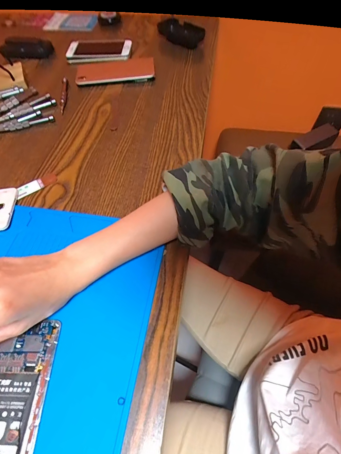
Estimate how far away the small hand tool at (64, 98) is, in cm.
49.6
